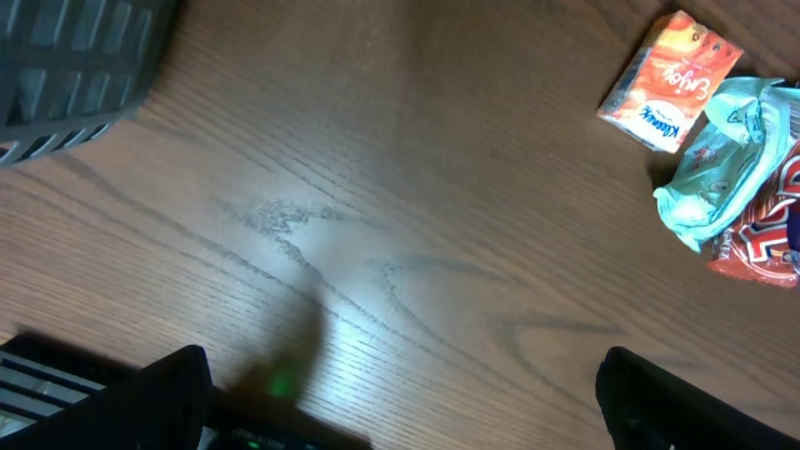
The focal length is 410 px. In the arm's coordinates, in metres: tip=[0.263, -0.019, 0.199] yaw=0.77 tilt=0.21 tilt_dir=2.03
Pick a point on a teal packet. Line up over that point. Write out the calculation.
Teal packet: at (738, 151)
Spot straight below the gripper: (383, 196)
Gap right in the picture ~ 0.235 m
Gap up in the picture ~ 0.037 m
Picture right, in the arm's axes = (cos(yaw), sin(yaw)) = (cos(0.77), sin(0.77)) = (0.718, 0.696)
Picture up, in the arm's axes = (-sin(yaw), cos(yaw)) = (-0.696, 0.718)
Move = gap right * picture right + gap up * picture up = 0.235 * (0.718, 0.696) + 0.037 * (-0.696, 0.718) = (0.143, 0.190) m
New position = tip + move = (0.263, -0.019) + (0.143, 0.190) = (0.406, 0.171) m
Length of the move = sqrt(0.143**2 + 0.190**2) = 0.238 m
Already lined up (within 0.02 m)? 0.238 >= 0.02, so no
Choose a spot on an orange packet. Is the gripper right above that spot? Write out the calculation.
Orange packet: at (684, 60)
Spot straight below the gripper: (383, 196)
Gap right in the picture ~ 0.188 m
Gap up in the picture ~ 0.093 m
Picture right, in the arm's axes = (cos(yaw), sin(yaw)) = (cos(0.77), sin(0.77)) = (0.718, 0.696)
Picture up, in the arm's axes = (-sin(yaw), cos(yaw)) = (-0.696, 0.718)
Move = gap right * picture right + gap up * picture up = 0.188 * (0.718, 0.696) + 0.093 * (-0.696, 0.718) = (0.070, 0.198) m
New position = tip + move = (0.263, -0.019) + (0.070, 0.198) = (0.333, 0.179) m
Length of the move = sqrt(0.070**2 + 0.198**2) = 0.210 m
Lined up (within 0.02 m)? 0.210 >= 0.02, so no
